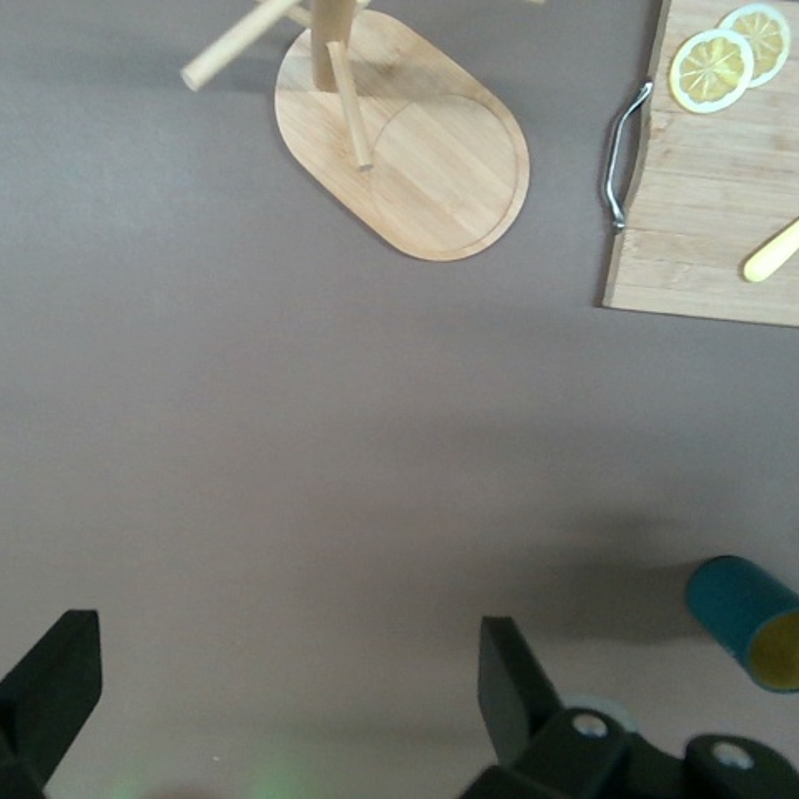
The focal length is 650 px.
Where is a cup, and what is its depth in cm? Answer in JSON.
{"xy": [764, 621], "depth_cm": 52.7}
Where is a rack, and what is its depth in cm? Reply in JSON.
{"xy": [408, 155], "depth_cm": 51.1}
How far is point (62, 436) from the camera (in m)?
0.568
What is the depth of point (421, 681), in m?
0.639
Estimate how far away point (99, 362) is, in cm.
55.3
